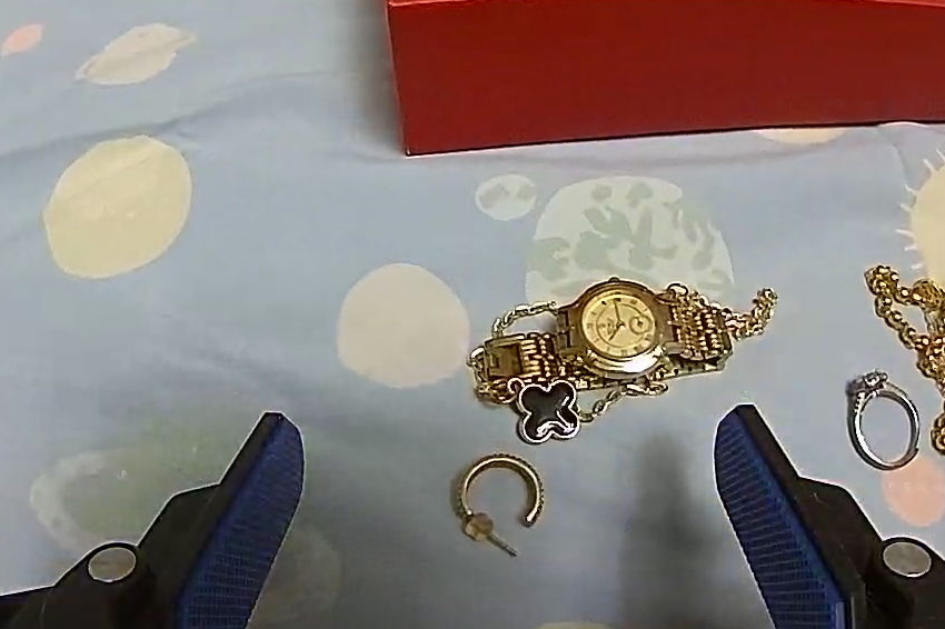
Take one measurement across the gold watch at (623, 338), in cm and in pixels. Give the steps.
Physical size ≈ 2.6 cm
Edge pixels: (604, 280), (642, 393)
Apparent size = √((642 − 604)² + (393 − 280)²) = 119 px
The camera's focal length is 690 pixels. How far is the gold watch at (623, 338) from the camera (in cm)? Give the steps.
Distance = focal length × physical size / apparent size = 690 × 2.6 / 119 = 15.1 cm
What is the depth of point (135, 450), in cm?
13.1
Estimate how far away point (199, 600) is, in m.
0.07
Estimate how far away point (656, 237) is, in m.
0.17
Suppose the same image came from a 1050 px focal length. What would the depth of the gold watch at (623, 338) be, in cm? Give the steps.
Distance = focal length × physical size / apparent size = 1050 × 2.6 / 119 = 22.9 cm
